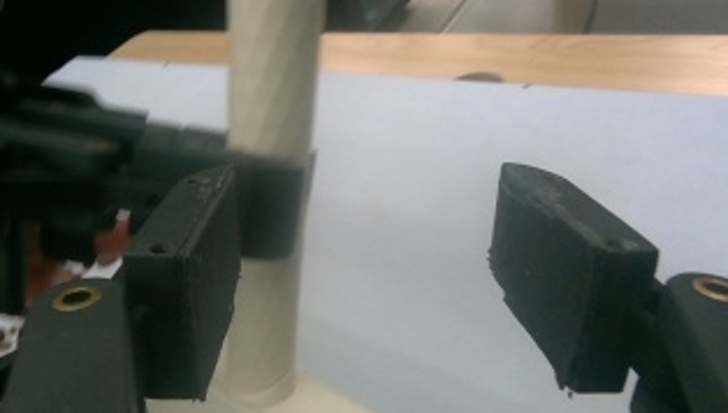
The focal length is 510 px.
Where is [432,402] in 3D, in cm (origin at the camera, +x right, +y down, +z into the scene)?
(2.9, 8.3, 21.7)

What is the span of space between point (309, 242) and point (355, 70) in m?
0.23

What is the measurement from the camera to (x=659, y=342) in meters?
0.07

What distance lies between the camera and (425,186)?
311 millimetres

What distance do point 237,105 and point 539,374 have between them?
0.17 meters

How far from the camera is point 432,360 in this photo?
230 mm

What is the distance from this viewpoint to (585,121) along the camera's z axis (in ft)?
1.04

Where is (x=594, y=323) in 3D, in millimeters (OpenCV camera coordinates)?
(33, 17, 76)

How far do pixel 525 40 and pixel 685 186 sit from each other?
0.718ft

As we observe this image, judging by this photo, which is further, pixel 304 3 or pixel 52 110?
pixel 52 110

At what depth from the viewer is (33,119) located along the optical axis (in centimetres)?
14.1

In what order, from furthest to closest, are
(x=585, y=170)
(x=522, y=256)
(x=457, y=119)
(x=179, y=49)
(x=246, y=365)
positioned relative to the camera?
1. (x=179, y=49)
2. (x=457, y=119)
3. (x=585, y=170)
4. (x=246, y=365)
5. (x=522, y=256)

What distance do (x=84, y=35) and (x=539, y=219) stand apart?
136.5cm

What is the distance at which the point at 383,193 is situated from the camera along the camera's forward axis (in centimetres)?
31.5

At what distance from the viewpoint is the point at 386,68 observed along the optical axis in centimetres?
46.2

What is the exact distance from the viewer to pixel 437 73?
1.430ft

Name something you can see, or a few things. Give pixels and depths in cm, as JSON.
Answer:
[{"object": "handle", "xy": [270, 68], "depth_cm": 11.4}]

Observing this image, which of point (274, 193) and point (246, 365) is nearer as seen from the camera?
point (274, 193)
